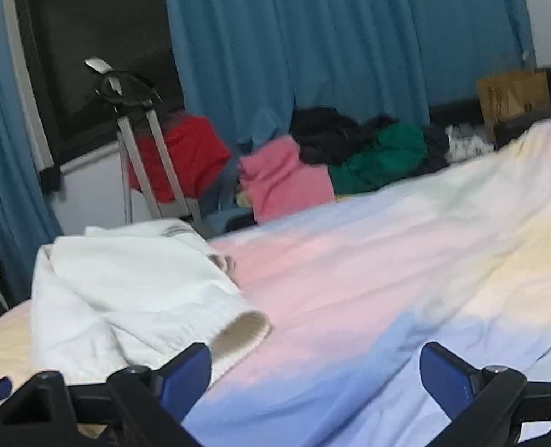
Question: Which sits further from the lens, the point at <443, 80> or the point at <504, 103>? Reply in plain English.
Answer: The point at <443, 80> sits farther back.

Question: distance the point at <443, 80> and the point at <165, 299>
Measure in m. Reply in plain English.
Answer: Roughly 1.73 m in a straight line.

Question: Between the point at <165, 299> and the point at <380, 143>, which is at greater depth? Reply in plain English.
Answer: My answer is the point at <380, 143>.

